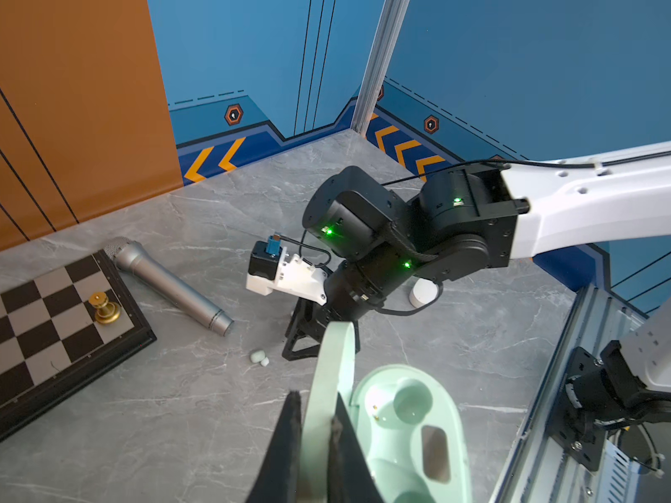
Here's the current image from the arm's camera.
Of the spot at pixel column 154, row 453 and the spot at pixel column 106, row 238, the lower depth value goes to the spot at pixel column 154, row 453.
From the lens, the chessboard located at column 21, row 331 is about 321 millimeters away.
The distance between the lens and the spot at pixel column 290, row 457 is 63 millimeters.
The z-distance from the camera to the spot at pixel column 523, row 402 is 484 millimeters.
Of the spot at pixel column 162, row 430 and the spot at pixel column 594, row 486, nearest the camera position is the spot at pixel column 162, row 430.
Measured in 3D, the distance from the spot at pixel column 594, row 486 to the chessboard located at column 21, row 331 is 791 millimeters.
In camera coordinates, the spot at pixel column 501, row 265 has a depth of 251 millimeters.
